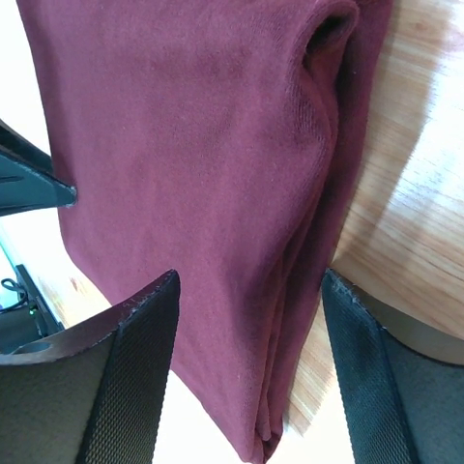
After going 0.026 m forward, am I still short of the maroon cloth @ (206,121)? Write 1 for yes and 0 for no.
1
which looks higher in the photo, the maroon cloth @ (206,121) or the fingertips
the maroon cloth @ (206,121)
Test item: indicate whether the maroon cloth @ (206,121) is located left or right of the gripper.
left
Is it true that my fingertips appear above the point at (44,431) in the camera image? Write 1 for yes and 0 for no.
1
